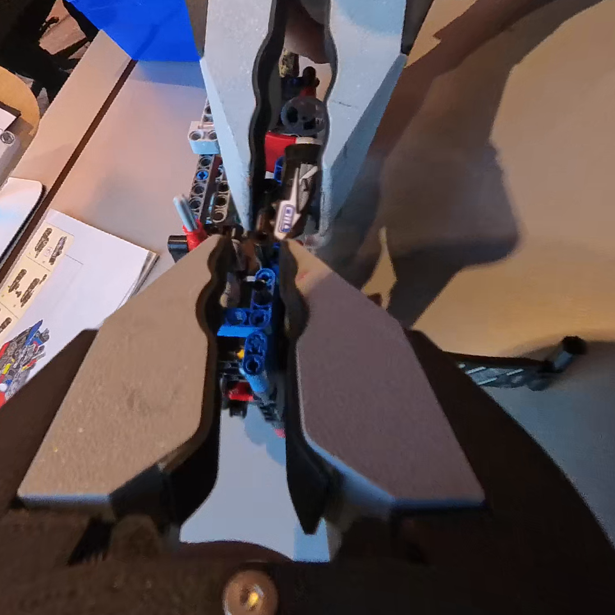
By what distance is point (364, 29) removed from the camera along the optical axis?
0.15 metres

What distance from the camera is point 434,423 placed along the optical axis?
0.260ft

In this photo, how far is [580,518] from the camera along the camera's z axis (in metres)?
0.07

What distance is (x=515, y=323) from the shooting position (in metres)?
0.21

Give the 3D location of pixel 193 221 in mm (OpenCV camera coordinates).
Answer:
(-46, -35, 173)

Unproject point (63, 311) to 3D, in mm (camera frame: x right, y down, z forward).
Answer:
(-209, 1, 361)

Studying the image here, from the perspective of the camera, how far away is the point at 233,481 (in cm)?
23.6

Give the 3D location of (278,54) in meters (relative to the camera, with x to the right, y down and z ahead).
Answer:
(-0.012, -0.096, 0.165)

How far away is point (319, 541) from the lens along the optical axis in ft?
0.68

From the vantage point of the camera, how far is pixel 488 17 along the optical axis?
29.4 centimetres

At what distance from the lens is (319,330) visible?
0.316 feet

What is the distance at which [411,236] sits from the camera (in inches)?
9.89
